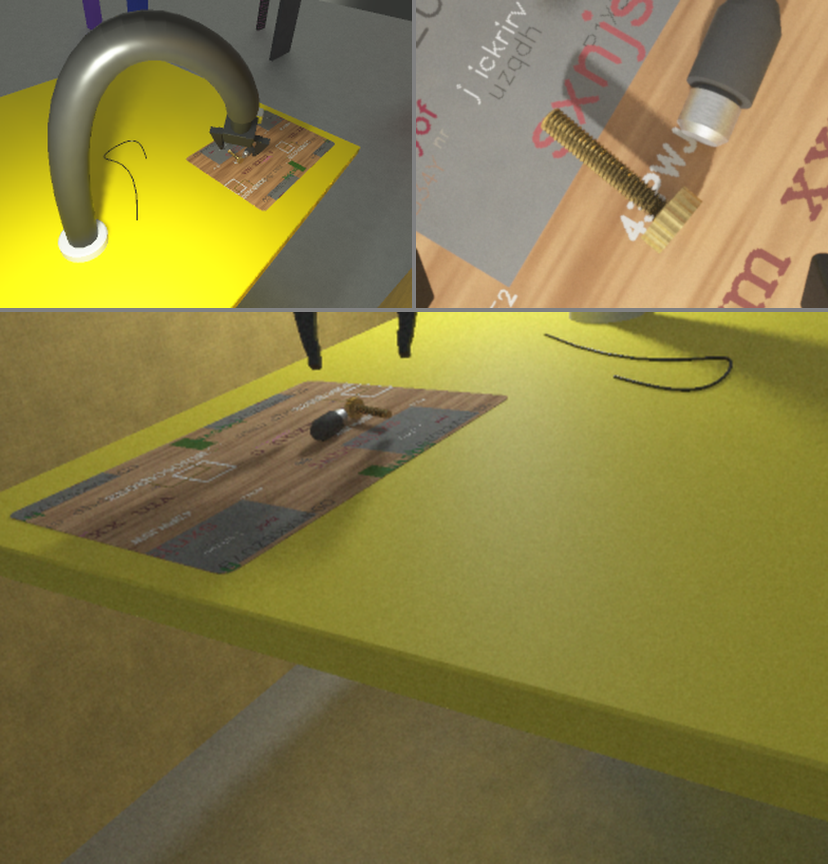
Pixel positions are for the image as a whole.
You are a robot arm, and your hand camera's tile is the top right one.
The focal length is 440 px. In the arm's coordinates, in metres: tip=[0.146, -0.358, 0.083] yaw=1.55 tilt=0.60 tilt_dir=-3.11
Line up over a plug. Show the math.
Plug: at (730, 67)
Where the gripper would land if it went straight down: (642, 251)
Error right in the image ~ 0.024 m
Error up in the image ~ 0.050 m
Image right, in the arm's axes = (cos(yaw), sin(yaw)) = (cos(1.55), sin(1.55)) = (0.021, 1.000)
Image up, in the arm's axes = (-sin(yaw), cos(yaw)) = (-1.000, 0.021)
Move = error right * image right + error up * image up = 0.024 * (0.021, 1.000) + 0.050 * (-1.000, 0.021) = (-0.049, 0.025) m
New position = tip + move = (0.146, -0.358) + (-0.049, 0.025) = (0.097, -0.333) m
Length of the move = sqrt((-0.049)**2 + 0.025**2) = 0.055 m
Lined up before moving (within 0.02 m)? 0.055 >= 0.02, so no
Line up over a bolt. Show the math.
Bolt: at (624, 180)
Where the gripper would land if it went straight down: (642, 251)
Error right in the image ~ -0.003 m
Error up in the image ~ 0.020 m
Image right, in the arm's axes = (cos(yaw), sin(yaw)) = (cos(1.55), sin(1.55)) = (0.021, 1.000)
Image up, in the arm's axes = (-sin(yaw), cos(yaw)) = (-1.000, 0.021)
Move = error right * image right + error up * image up = -0.003 * (0.021, 1.000) + 0.020 * (-1.000, 0.021) = (-0.020, -0.003) m
New position = tip + move = (0.146, -0.358) + (-0.020, -0.003) = (0.126, -0.361) m
Length of the move = sqrt((-0.020)**2 + (-0.003)**2) = 0.02022 m
Lined up before moving (within 0.02 m)? 0.02022 >= 0.02, so no
